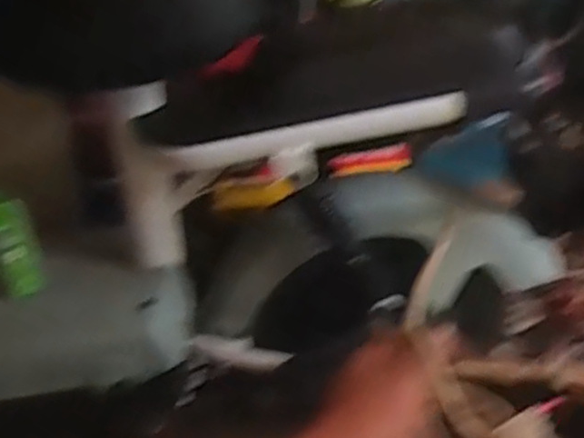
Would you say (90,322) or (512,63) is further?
(90,322)

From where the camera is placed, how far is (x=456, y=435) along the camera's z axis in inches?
17.42

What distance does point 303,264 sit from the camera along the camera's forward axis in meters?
0.889

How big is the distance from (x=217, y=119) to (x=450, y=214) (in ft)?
1.050

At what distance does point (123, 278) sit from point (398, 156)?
1.679 ft

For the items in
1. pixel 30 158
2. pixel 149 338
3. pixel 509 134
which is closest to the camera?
pixel 149 338

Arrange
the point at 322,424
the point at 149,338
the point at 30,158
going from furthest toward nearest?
1. the point at 30,158
2. the point at 149,338
3. the point at 322,424

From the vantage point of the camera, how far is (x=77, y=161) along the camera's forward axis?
3.308 ft

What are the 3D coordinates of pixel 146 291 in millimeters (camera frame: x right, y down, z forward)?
(-173, 86, 855)

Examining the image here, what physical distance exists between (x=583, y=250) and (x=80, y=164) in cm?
94.6

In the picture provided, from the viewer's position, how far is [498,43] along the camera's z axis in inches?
29.71

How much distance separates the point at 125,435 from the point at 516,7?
0.994 meters

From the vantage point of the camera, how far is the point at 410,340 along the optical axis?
1.595 ft

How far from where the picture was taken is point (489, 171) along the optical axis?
1280mm

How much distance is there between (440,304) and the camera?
2.968 feet

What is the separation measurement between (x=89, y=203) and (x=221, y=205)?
0.631 feet

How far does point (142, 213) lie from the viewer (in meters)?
0.872

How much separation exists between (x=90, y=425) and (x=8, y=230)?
0.289m

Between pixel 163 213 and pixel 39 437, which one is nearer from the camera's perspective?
pixel 163 213

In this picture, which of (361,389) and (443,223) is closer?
(361,389)

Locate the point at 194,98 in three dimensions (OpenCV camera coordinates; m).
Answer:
(-0.107, -0.132, 0.793)

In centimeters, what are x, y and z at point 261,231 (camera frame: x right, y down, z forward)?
(-3.9, 1.6, 91.9)

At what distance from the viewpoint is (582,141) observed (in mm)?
1316
